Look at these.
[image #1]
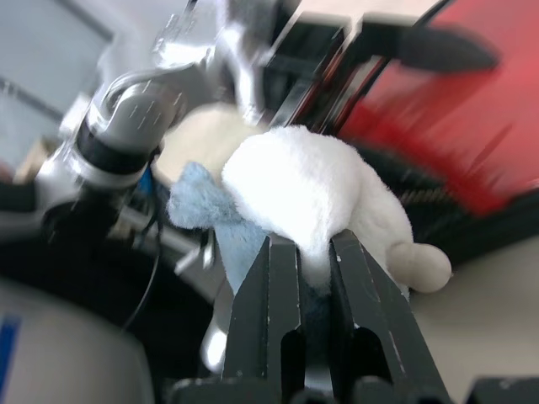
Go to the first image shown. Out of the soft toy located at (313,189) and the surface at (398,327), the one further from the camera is the soft toy located at (313,189).
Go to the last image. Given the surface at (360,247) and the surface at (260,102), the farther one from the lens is the surface at (260,102).
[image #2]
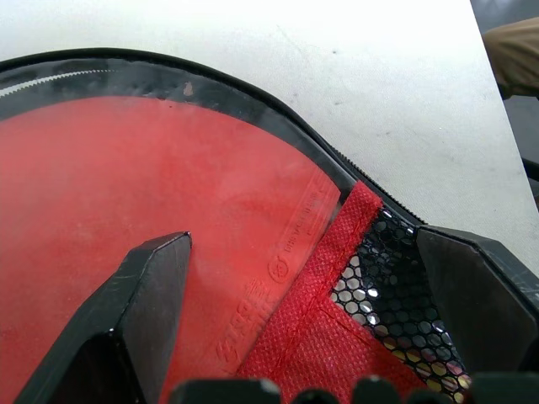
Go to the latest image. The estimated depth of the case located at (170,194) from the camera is 12 cm.
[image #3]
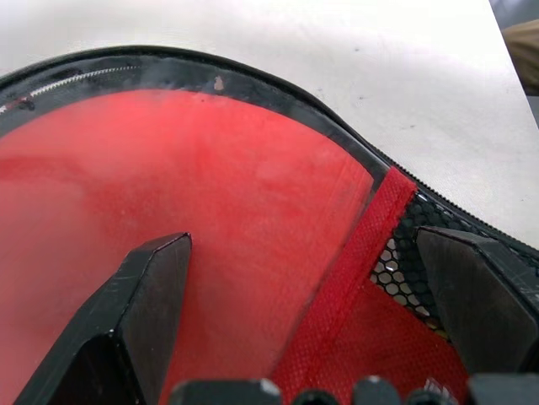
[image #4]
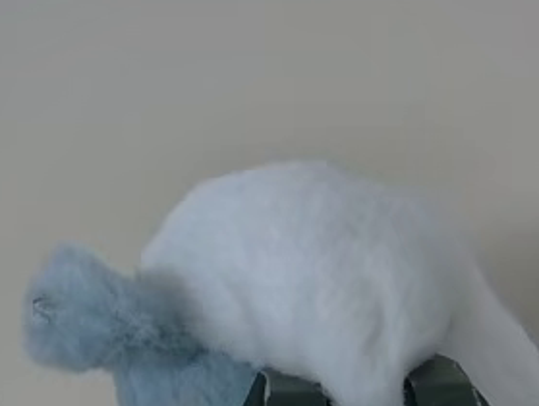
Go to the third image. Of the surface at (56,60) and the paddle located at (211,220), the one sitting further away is the surface at (56,60).
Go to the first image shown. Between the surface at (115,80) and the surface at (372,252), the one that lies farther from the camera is the surface at (115,80).
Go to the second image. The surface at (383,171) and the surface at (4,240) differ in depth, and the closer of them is the surface at (4,240).
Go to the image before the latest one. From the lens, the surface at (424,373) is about 9 cm away.
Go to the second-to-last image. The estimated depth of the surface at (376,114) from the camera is 17 cm.
